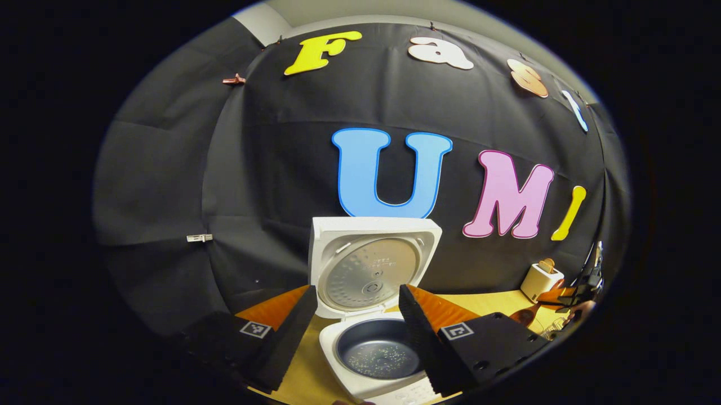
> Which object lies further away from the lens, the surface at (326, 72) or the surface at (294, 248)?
The surface at (294, 248)
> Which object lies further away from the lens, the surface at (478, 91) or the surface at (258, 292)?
The surface at (258, 292)
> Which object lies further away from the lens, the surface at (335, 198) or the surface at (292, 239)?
The surface at (292, 239)
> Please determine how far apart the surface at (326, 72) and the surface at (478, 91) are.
50.2 cm
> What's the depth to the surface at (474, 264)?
53.2 cm
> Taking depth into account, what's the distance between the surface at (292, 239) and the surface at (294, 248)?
5.1 cm
